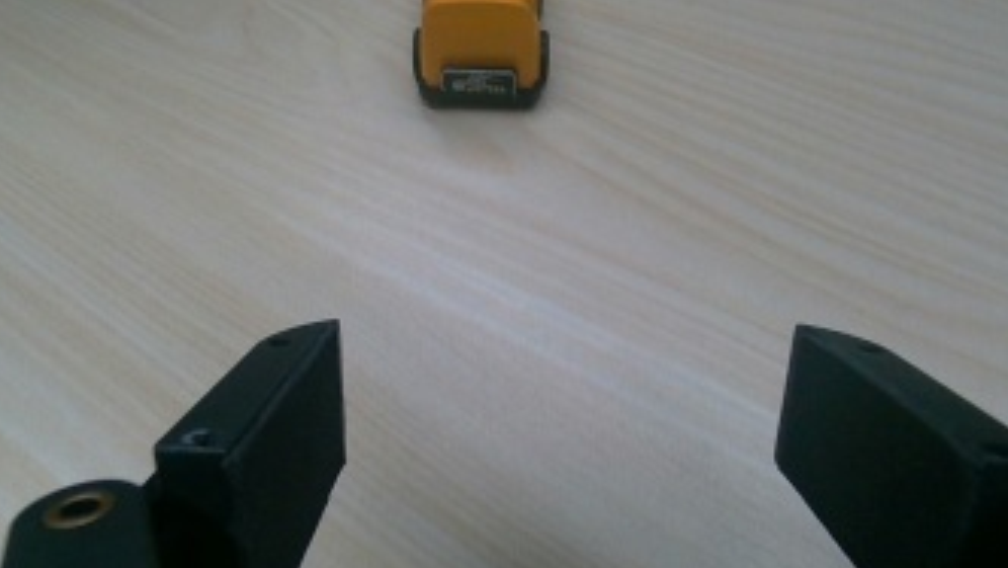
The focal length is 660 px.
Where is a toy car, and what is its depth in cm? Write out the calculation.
Location: (484, 22)
Edges: (417, 27), (541, 27)
Apparent size = 541 − 417 = 124 px
Real size ≈ 3.5 cm
Depth = focal length × real size / apparent size = 660 × 3.5 / 124 = 18.6 cm
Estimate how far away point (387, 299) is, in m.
0.164
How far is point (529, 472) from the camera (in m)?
0.142
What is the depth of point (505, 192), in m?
0.184
